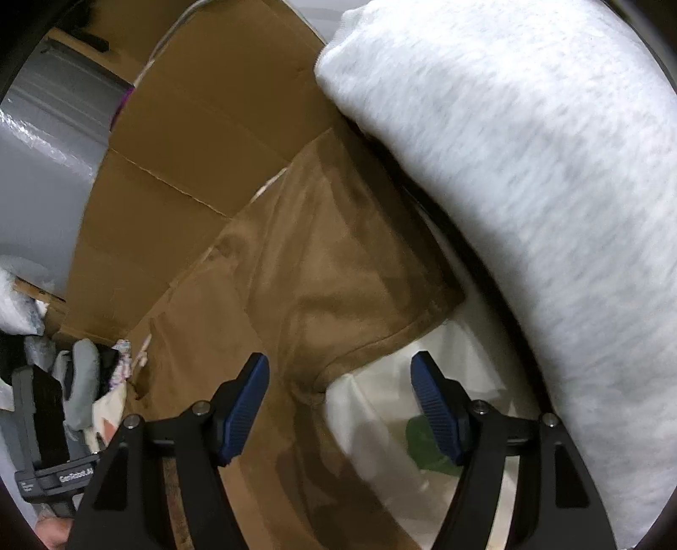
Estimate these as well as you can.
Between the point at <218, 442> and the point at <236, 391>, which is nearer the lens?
Looks like the point at <218, 442>.

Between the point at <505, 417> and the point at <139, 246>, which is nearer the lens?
Looks like the point at <505, 417>.

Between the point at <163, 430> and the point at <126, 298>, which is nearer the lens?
Looks like the point at <163, 430>.

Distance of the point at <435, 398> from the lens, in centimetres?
It's about 8.6 cm away.

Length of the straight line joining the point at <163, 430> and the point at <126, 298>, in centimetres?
approx 34.2 cm

